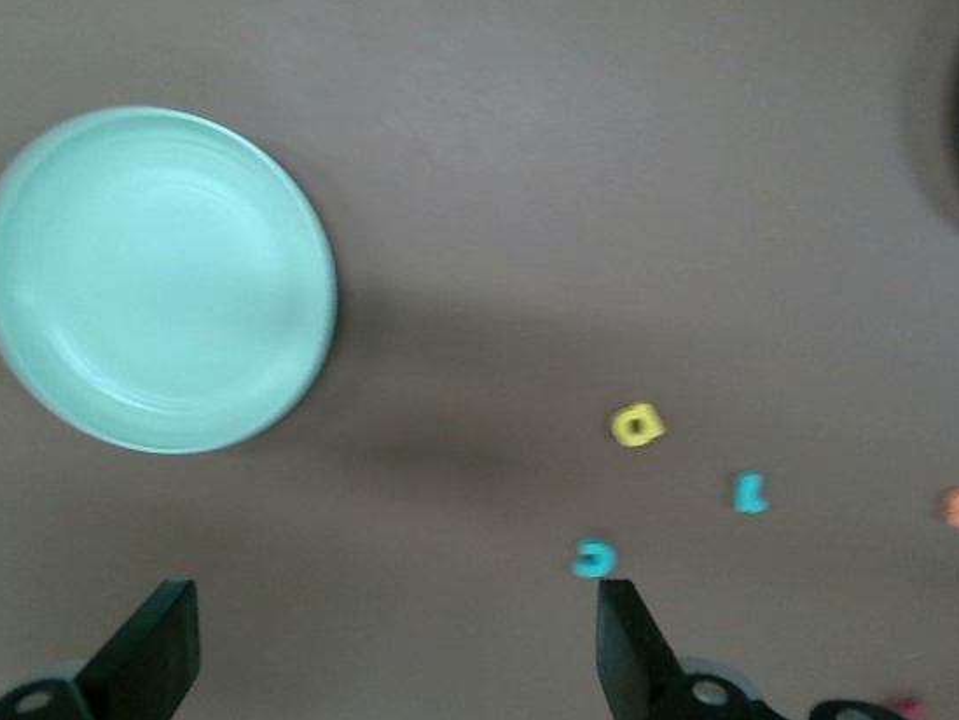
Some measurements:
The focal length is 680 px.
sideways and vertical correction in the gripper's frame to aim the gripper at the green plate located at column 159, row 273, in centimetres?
It's 15.8 centimetres left and 7.9 centimetres up in the gripper's frame.
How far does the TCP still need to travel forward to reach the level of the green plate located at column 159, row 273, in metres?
0.245 metres more.
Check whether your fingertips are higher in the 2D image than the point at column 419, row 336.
No.
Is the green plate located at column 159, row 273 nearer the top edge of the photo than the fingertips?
Yes.
